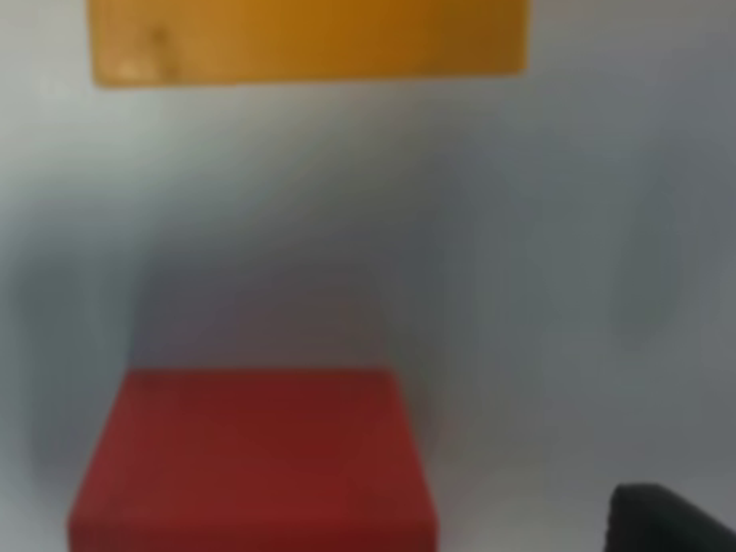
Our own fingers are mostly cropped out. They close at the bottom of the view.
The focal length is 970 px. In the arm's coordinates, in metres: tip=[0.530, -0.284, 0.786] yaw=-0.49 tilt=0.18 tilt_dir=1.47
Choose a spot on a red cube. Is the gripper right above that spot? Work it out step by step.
Red cube: pixel (253, 522)
Where the gripper would land: (259, 541)
Offset right in the picture ≈ -0.001 m
Offset up in the picture ≈ 0.012 m
Picture right, in the arm's axes = (cos(yaw), sin(yaw)) = (cos(-0.49), sin(-0.49)) = (0.882, -0.471)
Picture up, in the arm's axes = (-sin(yaw), cos(yaw)) = (0.471, 0.882)
Move = offset right × picture right + offset up × picture up = -0.001 × (0.882, -0.471) + 0.012 × (0.471, 0.882) = (0.005, 0.011) m
Goal = tip + move = (0.530, -0.284) + (0.005, 0.011) = (0.535, -0.273) m
Length of the move = √(0.005² + 0.011²) = 0.012 m
Lined up (within 0.02 m)? 0.012 < 0.02, so yes
